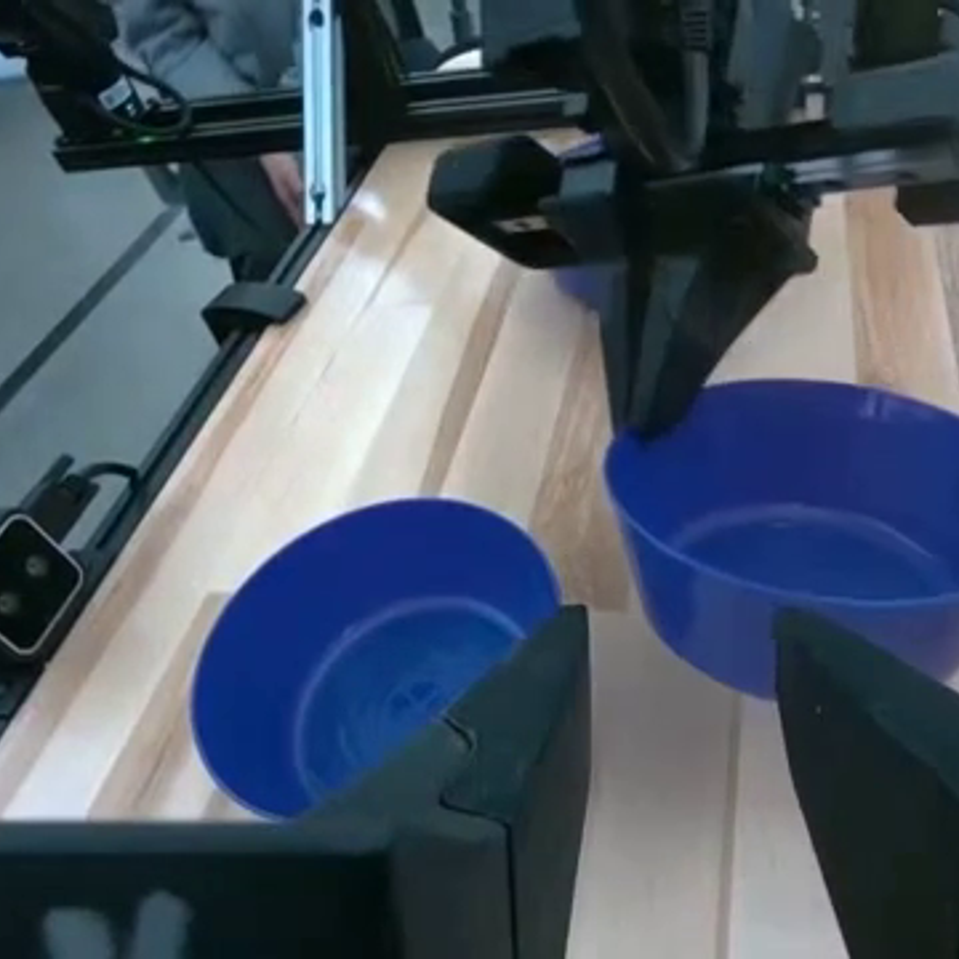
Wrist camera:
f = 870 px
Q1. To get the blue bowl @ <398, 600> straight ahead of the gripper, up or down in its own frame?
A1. down

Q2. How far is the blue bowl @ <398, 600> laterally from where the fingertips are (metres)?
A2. left by 0.087 m

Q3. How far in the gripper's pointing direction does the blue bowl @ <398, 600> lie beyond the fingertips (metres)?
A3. 0.194 m

